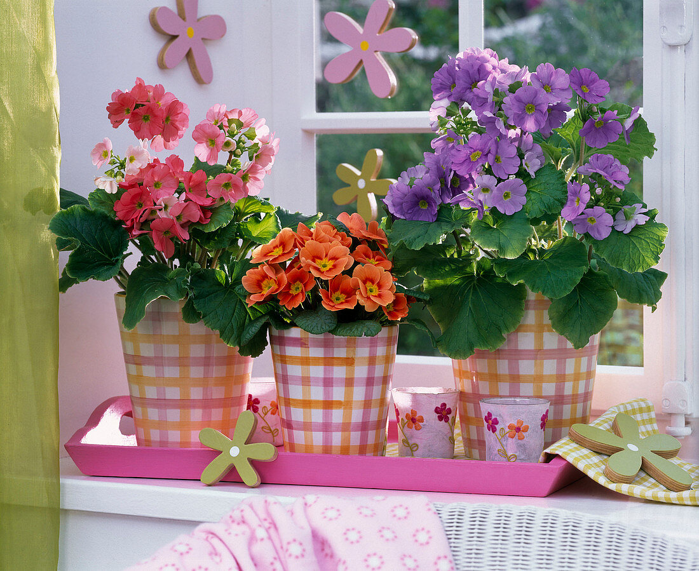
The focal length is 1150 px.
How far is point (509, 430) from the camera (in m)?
1.121
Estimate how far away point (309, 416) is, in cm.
115.8
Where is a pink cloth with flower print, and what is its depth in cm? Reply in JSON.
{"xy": [314, 537], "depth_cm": 101.2}
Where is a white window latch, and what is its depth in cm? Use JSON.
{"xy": [677, 406], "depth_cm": 127.2}
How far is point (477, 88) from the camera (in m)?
1.146
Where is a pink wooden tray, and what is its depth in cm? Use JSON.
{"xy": [307, 469], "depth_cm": 115.2}
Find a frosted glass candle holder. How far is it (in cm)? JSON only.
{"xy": [515, 427], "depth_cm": 111.9}
